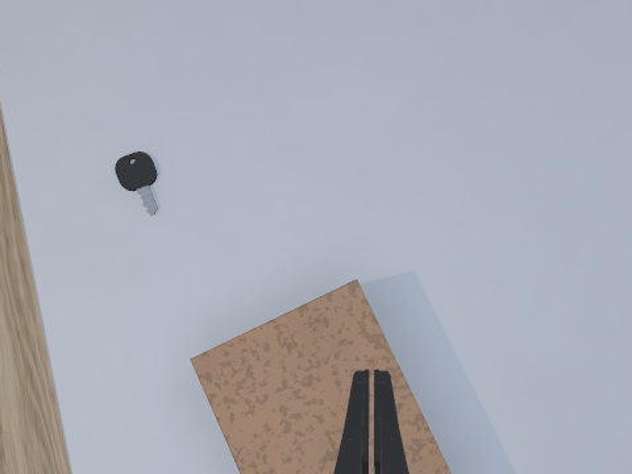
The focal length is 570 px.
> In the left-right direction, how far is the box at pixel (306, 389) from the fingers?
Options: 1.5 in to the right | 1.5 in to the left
1.5 in to the left
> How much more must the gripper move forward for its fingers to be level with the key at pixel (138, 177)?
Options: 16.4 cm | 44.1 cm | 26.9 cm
26.9 cm
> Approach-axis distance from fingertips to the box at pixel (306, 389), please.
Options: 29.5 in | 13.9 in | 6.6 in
6.6 in
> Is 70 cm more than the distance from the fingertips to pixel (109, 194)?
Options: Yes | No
Yes
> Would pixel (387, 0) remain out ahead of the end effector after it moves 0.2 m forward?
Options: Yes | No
Yes
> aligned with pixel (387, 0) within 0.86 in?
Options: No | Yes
No
